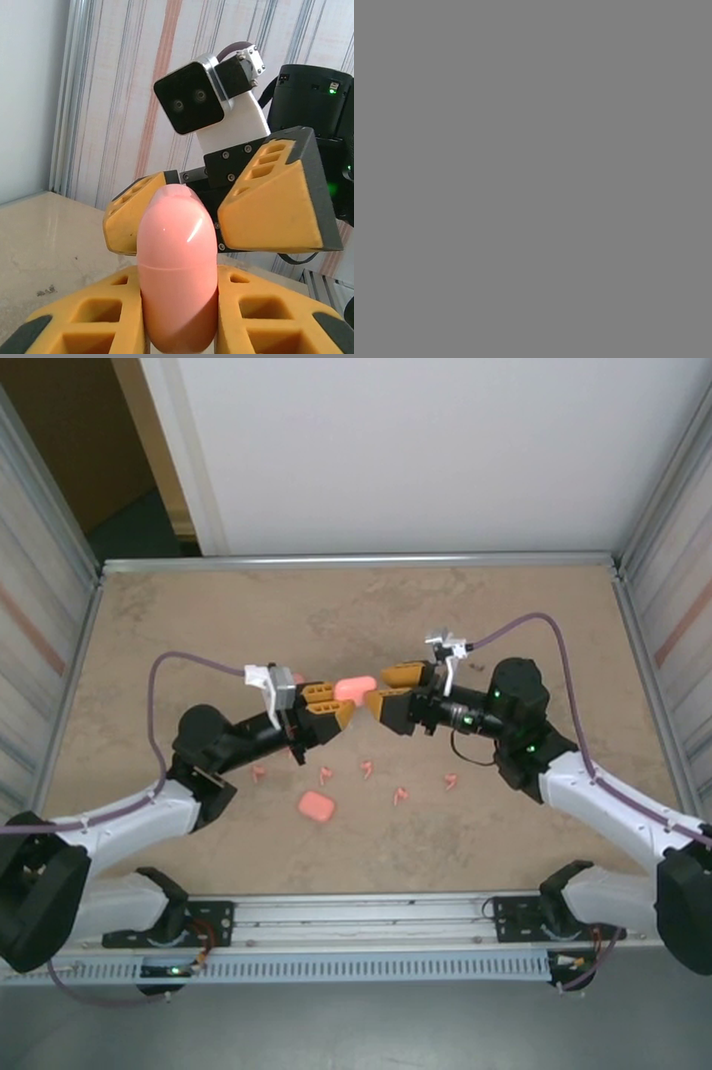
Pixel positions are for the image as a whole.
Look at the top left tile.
> Is it the case that point <215, 194> is closer to the camera than the pink charging case seen at <176, 269>?
No
> Does the camera see point <177, 317> from a shorter distance than point <330, 210>?
Yes
> Ranking point <212, 268> and point <141, 74> by distance from the camera, which comes out farther?
Point <141, 74>
> Tell me how far it is between the pink charging case seen at <176, 269> and point <141, 74>. Roughly is fine.
29 in
> Farther one, point <262, 207> or point <124, 263>?
Point <124, 263>
> Kindly provide the distance between point <215, 194> and point <177, 317>. Roughly is fine.
5 in
> distance from point <212, 268> to point <124, 263>? Roughly is fine.
21 in
